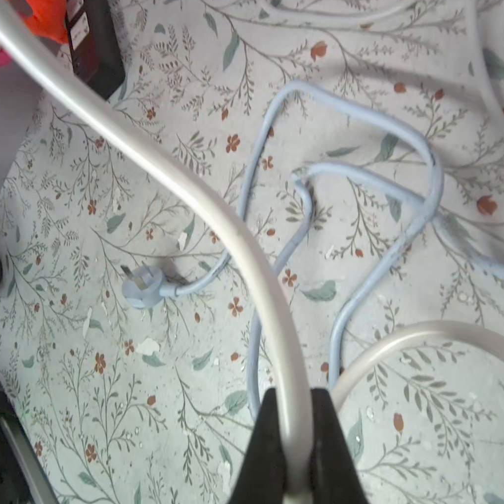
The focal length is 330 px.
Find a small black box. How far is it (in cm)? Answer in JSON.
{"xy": [93, 37], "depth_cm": 39.2}
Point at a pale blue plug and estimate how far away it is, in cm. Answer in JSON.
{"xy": [142, 290], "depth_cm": 29.1}
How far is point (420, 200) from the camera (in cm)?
21.5
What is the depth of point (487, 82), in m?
0.205
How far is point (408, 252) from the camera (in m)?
0.218
